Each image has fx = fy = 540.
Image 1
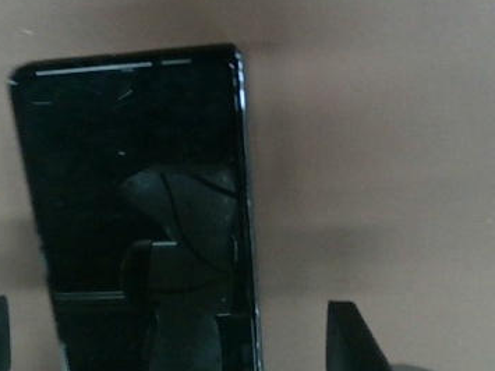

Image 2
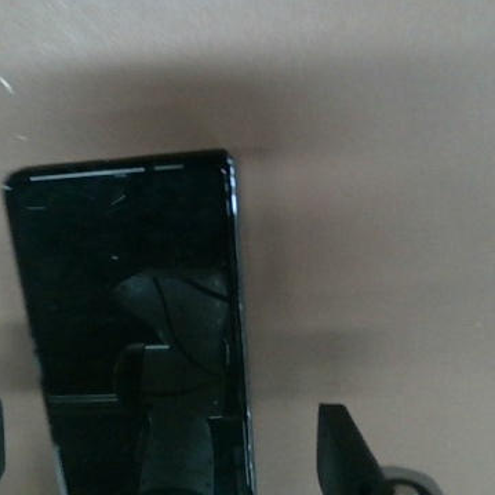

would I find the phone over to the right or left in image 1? left
